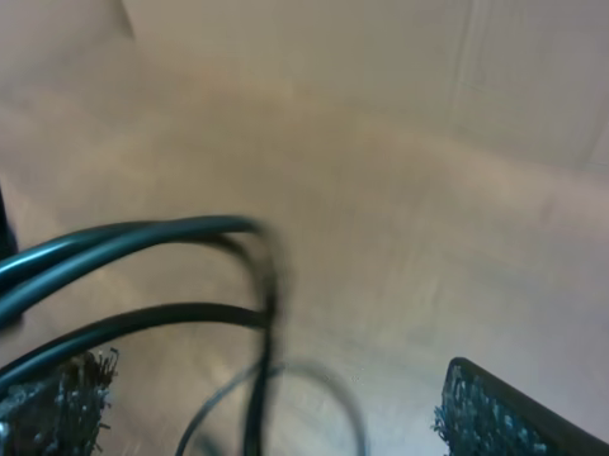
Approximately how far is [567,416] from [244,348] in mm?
230

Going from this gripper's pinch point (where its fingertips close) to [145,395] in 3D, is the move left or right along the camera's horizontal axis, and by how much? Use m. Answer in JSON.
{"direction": "left", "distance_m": 0.120}

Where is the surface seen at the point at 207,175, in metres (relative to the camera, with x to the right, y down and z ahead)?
(-0.114, -0.062, 0.478)

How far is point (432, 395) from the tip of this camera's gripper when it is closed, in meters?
0.24

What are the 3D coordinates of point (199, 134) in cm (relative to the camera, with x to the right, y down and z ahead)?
(-13.8, -12.2, 53.2)

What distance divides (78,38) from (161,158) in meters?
0.50

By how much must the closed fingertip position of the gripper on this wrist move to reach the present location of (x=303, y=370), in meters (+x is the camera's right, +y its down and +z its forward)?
(0.005, 0.075, 0.223)

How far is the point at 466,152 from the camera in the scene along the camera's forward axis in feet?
1.47

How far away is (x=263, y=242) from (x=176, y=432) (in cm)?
18.1

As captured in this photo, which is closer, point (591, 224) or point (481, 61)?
point (591, 224)

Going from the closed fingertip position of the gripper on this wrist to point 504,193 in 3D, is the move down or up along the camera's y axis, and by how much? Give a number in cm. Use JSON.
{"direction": "up", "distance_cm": 6.8}

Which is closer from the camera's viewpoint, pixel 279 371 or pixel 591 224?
pixel 279 371

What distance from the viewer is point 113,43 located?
755mm

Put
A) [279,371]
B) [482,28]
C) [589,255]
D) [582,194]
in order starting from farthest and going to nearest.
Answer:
[482,28] > [582,194] > [589,255] > [279,371]

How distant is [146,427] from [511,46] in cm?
47.4

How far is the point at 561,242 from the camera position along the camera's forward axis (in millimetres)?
364

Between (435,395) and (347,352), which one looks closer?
(435,395)

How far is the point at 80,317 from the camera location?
14.65 inches

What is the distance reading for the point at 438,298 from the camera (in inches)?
13.53

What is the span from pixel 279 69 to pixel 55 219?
0.37 m

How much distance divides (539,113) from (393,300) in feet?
0.87

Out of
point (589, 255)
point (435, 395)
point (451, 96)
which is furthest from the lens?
point (451, 96)

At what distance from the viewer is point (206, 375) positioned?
324mm

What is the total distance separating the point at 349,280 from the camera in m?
0.36

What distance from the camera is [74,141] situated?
22.12 inches

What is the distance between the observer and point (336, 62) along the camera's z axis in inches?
22.28

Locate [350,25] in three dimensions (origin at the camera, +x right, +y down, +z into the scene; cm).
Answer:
(5.7, -25.3, 51.5)
